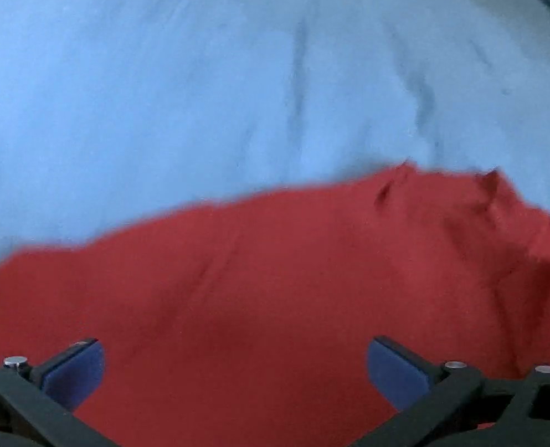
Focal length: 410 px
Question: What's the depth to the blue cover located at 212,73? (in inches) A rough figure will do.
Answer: 15 in.

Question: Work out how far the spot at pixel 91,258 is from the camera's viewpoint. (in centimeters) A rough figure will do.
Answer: 23 cm.

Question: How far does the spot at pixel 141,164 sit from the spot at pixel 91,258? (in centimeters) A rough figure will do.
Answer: 10 cm.

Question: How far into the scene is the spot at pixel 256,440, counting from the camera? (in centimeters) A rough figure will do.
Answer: 18 cm.

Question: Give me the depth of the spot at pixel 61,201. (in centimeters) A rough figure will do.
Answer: 27 cm.

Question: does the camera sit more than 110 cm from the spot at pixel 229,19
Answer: No.

